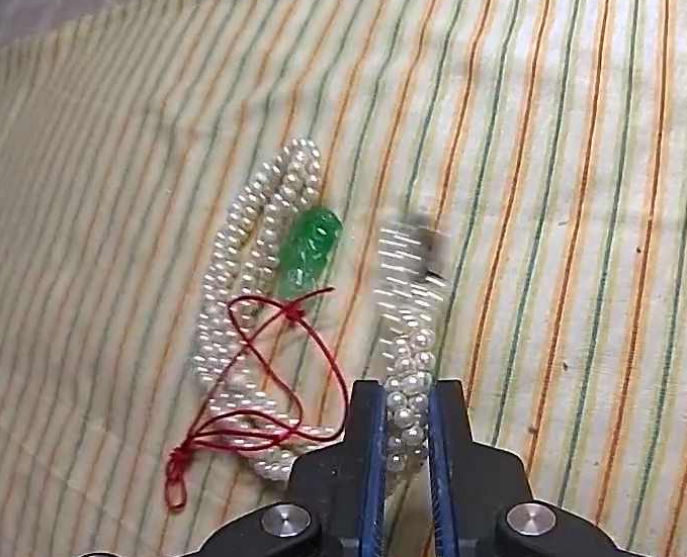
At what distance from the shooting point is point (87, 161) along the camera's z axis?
9.01 inches

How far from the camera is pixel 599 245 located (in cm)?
14.4

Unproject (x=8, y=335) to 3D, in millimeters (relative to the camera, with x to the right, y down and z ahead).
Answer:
(-132, 24, 219)

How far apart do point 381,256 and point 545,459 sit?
0.067 m

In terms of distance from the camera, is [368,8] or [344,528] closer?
[344,528]

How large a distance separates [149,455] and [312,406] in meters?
0.057

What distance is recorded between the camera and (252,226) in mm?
187

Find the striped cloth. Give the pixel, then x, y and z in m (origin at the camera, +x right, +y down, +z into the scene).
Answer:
[622, 174], at (0.071, -0.026, 0.146)

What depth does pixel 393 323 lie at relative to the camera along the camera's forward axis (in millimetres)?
153

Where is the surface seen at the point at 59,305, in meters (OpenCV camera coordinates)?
(-0.105, 0.011, 0.212)

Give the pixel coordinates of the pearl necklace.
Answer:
(216, 319)

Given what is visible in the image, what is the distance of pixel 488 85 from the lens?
0.554 ft

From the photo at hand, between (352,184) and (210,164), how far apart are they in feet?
0.177

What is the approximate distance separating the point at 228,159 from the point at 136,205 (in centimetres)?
4.0

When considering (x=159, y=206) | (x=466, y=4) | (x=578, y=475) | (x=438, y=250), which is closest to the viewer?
(x=578, y=475)

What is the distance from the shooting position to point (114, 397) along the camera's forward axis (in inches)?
7.44

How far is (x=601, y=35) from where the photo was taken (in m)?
0.159

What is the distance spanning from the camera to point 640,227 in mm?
140

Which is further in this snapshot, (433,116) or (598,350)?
(433,116)
